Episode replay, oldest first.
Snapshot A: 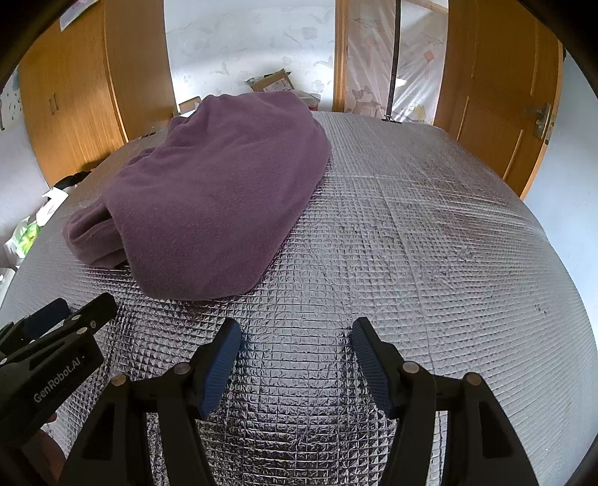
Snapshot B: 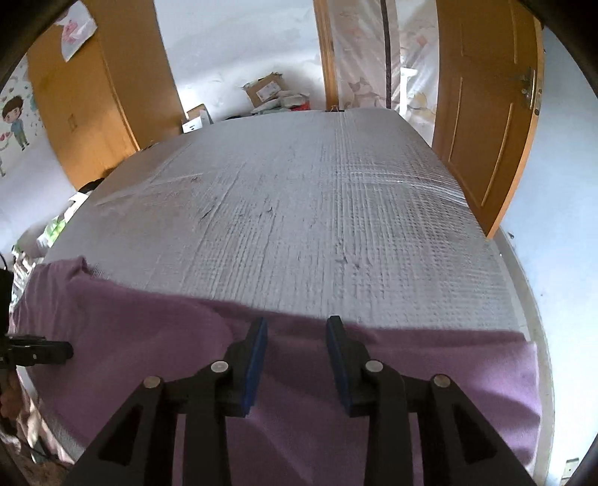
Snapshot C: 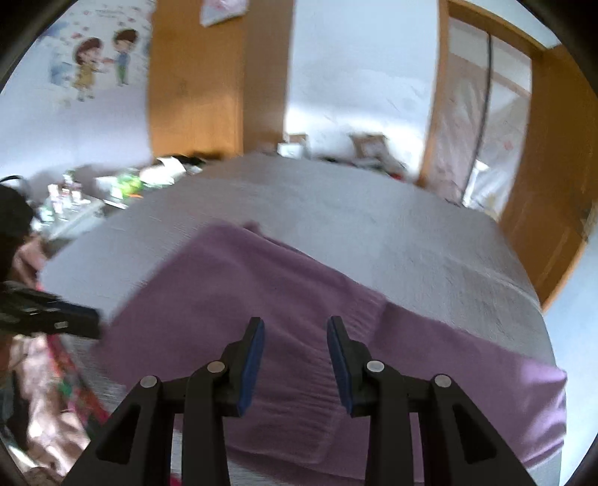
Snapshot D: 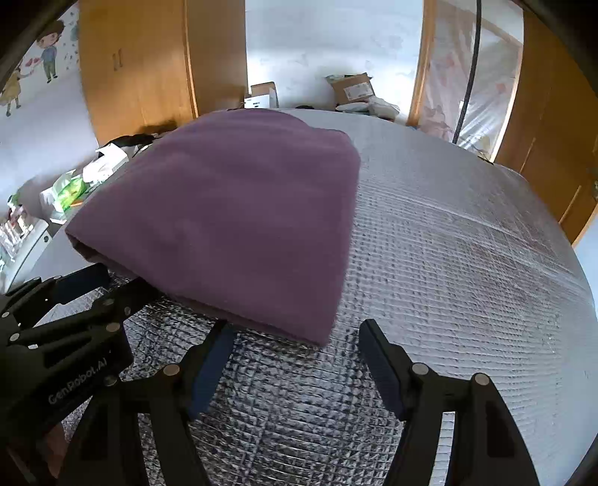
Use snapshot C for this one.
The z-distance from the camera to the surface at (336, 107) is 1.24 m.
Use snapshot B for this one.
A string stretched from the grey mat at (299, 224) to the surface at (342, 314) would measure 0.10 m.
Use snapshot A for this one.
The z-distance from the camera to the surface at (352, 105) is 1.29 m.
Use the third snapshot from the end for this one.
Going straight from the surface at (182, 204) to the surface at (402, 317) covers 0.30 m.
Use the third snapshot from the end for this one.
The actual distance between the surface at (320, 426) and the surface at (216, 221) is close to 0.22 m.
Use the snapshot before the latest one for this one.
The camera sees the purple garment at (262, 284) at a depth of 0.21 m.
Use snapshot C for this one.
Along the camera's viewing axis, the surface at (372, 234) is 0.29 m out.
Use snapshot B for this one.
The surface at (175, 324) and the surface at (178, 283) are 0.05 m apart.
